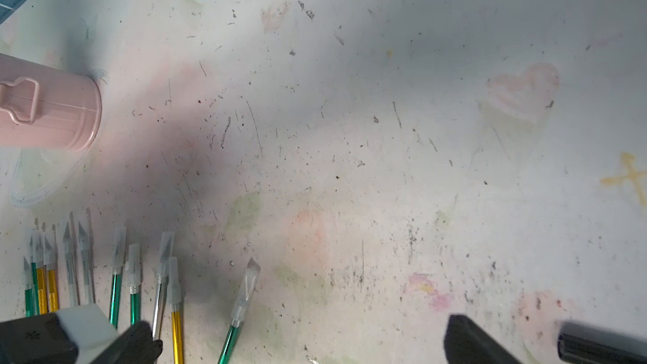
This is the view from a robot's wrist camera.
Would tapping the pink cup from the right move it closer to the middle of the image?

no

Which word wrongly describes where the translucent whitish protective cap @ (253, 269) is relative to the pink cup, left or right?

left

